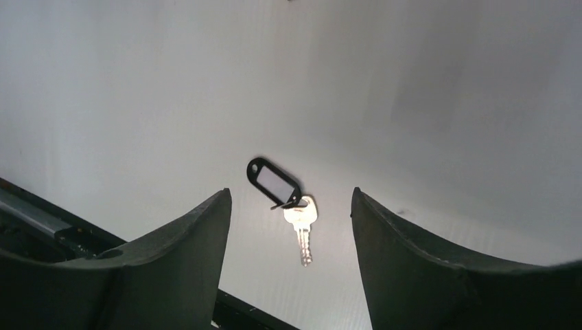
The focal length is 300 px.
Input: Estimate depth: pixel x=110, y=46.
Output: 27.6 centimeters.
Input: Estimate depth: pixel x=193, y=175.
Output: 25.3 centimeters.
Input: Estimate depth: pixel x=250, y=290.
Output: 24.5 centimeters.
